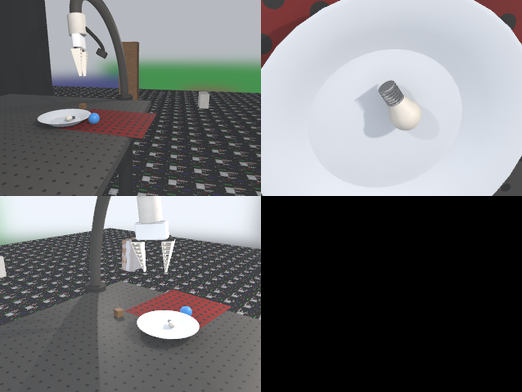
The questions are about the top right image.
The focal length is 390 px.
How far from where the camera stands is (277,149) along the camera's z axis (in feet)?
0.810

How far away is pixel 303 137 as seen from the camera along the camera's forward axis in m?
0.258

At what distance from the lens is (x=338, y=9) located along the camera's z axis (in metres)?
0.212

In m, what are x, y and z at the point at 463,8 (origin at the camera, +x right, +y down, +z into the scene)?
(0.039, -0.049, 0.231)

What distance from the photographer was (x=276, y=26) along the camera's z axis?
22.9 centimetres

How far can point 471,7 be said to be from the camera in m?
0.230

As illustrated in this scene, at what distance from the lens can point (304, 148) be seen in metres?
0.261

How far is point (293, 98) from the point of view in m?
0.239

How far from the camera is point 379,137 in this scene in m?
0.274

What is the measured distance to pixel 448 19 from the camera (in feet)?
0.775
